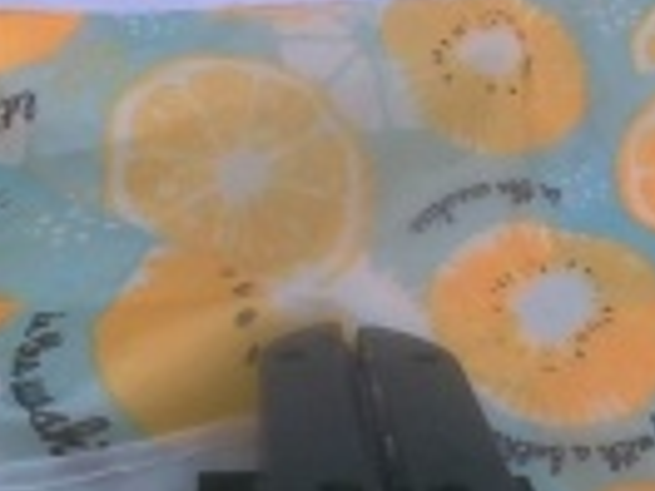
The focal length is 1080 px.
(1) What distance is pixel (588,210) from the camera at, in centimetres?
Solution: 22.6cm.
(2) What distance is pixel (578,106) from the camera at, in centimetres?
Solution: 24.4cm.
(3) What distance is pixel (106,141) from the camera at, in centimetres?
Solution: 20.0cm.
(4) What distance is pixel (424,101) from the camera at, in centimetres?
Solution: 23.3cm.
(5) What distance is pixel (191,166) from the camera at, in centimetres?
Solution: 20.2cm.
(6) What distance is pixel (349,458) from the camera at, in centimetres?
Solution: 8.4cm.
